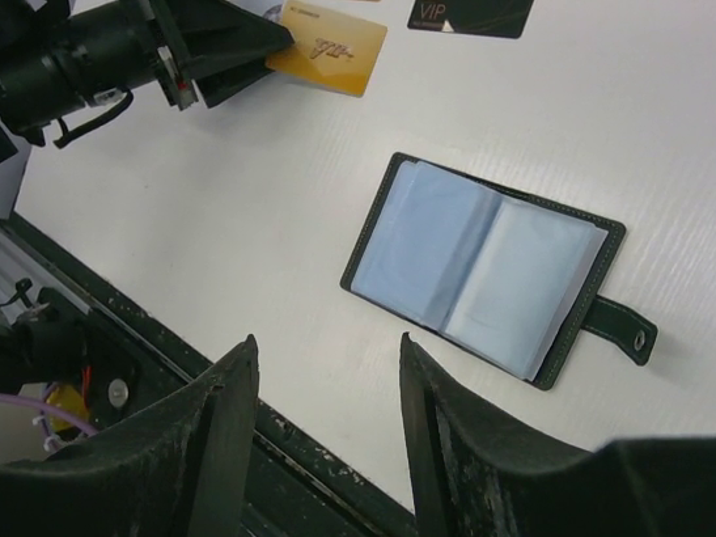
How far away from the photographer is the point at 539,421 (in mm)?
298

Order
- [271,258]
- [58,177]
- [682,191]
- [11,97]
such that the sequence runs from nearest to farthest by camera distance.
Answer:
[682,191] → [11,97] → [271,258] → [58,177]

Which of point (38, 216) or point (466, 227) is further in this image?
point (38, 216)

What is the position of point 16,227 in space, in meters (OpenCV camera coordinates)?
(-0.435, -0.052, 0.643)

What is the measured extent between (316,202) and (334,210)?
0.062ft

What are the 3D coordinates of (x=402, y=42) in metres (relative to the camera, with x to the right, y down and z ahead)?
(0.032, -0.162, 0.373)

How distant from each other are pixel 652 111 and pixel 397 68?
170mm

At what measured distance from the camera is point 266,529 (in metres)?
0.390

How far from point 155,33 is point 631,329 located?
341mm

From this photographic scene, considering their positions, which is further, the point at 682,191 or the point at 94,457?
the point at 682,191

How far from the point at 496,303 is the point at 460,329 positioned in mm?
28

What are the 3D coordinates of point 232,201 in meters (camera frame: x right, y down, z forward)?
(-0.109, -0.058, 0.445)

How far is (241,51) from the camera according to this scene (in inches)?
14.81

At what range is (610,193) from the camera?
29.2 cm

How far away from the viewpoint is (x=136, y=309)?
499mm

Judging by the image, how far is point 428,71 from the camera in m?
0.360

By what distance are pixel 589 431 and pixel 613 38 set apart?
0.224m

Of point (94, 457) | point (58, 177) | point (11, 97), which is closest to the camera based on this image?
point (94, 457)

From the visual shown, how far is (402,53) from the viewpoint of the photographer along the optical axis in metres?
0.372

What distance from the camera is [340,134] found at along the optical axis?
393 millimetres

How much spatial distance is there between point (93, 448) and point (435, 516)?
0.189 ft

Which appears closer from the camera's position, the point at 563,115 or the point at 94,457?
the point at 94,457

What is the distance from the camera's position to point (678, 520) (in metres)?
0.031
